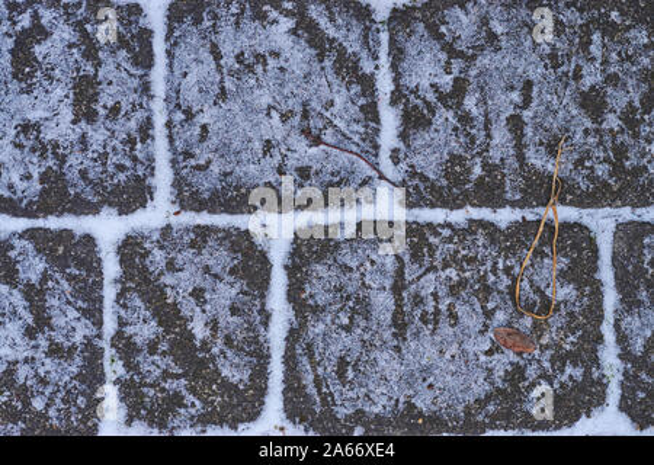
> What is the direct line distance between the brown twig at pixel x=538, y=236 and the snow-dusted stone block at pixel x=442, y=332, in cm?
7.8 centimeters
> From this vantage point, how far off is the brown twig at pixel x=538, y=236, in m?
0.407 meters
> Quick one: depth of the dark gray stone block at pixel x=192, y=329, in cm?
40.3 centimeters
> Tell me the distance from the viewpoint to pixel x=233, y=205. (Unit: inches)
15.9 inches
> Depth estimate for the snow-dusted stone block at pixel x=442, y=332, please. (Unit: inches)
16.0 inches
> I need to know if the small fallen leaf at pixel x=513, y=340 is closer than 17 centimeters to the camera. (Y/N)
N
